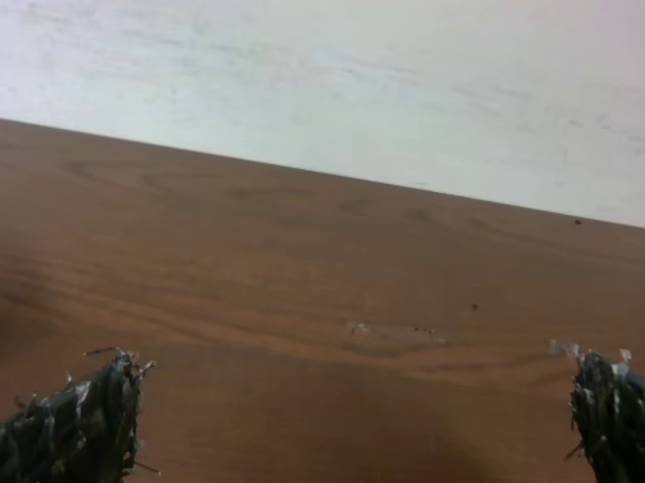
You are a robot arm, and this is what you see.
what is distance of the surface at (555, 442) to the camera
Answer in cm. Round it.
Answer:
The camera is 28 centimetres from the surface at (555, 442).
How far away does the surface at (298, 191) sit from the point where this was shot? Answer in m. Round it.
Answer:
Somewhere near 0.55 metres.
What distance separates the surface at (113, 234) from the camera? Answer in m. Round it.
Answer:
Depth: 0.42 metres.
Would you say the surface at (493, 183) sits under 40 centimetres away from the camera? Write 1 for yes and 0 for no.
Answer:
0
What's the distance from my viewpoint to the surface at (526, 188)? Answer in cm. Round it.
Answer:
58 centimetres or so.
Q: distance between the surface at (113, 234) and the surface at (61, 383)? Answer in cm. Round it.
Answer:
The distance is about 17 centimetres.
